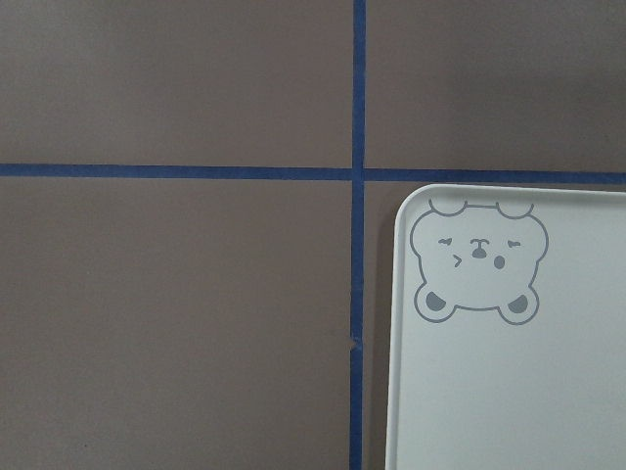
Question: Give the 3D distance separating the spot at (494, 61) and the spot at (221, 192). In centimeters, please. Just the number.
Answer: 24.5

Question: Give the 3D distance separating the spot at (356, 441) and the spot at (485, 392). In centimeters, please. Just the number.
Answer: 11.1

Question: Give the 3D distance separating the spot at (333, 379) and the spot at (25, 147). In centimeters, please. Just the number.
Answer: 30.6

